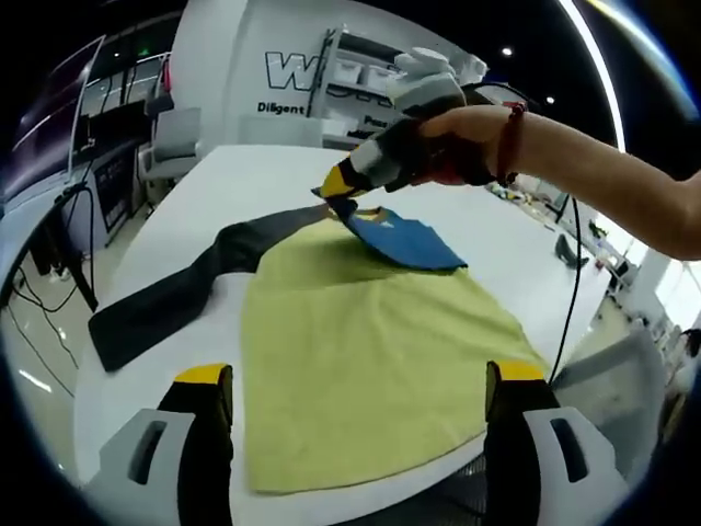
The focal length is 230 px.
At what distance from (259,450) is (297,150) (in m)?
1.007

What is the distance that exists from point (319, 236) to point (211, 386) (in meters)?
0.303

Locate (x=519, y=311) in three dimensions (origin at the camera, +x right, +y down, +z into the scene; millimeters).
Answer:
(282, 84, 322)

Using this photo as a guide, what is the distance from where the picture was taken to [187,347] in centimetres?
16.6

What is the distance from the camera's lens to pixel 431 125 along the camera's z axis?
167 millimetres

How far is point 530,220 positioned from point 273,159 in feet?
4.222

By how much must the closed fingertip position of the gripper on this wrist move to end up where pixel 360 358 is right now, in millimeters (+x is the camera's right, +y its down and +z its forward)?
(7, 41, 85)

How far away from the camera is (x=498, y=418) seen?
0.064 metres

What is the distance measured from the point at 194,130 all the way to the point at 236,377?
223.4 cm

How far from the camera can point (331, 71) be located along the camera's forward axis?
5.128 ft

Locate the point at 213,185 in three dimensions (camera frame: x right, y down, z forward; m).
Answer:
(-0.341, -0.184, 0.456)

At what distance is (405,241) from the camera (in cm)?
40.1

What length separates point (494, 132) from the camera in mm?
137

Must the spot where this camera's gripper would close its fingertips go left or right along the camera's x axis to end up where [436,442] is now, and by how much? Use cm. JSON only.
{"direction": "right", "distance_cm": 7.2}

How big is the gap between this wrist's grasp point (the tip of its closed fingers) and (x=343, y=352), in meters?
0.093

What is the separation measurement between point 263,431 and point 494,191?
158.9 centimetres

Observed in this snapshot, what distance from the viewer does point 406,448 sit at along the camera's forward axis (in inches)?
5.57

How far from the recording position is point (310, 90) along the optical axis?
203.7 centimetres

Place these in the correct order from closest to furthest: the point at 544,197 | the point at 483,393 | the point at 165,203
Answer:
the point at 483,393, the point at 165,203, the point at 544,197

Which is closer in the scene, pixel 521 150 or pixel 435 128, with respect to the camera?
pixel 521 150

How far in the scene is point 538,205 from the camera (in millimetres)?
1592

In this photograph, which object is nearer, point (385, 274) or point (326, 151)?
point (385, 274)

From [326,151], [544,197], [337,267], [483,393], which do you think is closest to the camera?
[483,393]

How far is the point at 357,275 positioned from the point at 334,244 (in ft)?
0.234

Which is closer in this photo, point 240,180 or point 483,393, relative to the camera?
point 483,393

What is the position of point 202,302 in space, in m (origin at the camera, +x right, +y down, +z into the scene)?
(-0.166, 0.043, 0.208)

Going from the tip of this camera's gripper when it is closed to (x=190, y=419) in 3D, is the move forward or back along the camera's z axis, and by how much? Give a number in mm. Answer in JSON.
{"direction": "back", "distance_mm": 75}
